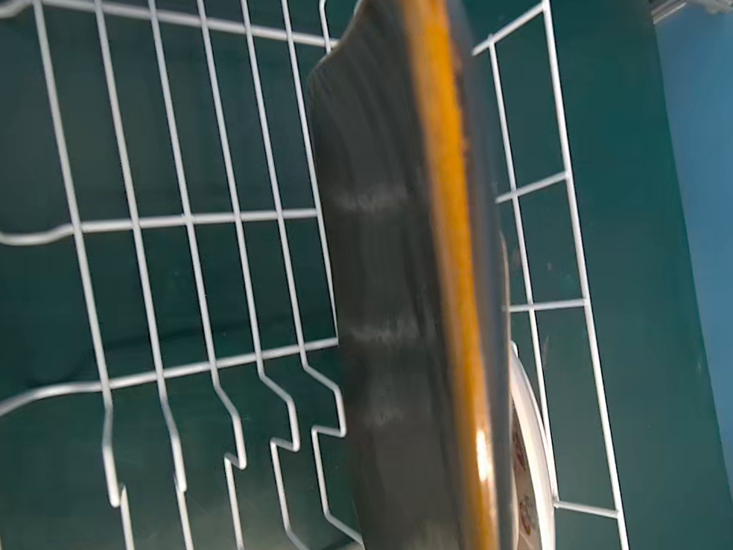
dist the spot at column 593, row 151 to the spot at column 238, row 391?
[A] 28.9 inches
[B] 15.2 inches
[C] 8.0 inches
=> B
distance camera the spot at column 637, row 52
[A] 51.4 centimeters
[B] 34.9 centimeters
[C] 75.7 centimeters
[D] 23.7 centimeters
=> A
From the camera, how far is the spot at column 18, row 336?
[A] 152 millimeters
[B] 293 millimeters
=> B
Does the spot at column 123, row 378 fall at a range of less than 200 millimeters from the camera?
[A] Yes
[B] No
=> B
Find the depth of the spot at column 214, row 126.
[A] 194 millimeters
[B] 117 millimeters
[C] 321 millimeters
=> C
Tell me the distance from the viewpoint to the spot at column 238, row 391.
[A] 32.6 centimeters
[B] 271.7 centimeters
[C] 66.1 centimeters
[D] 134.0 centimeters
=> A
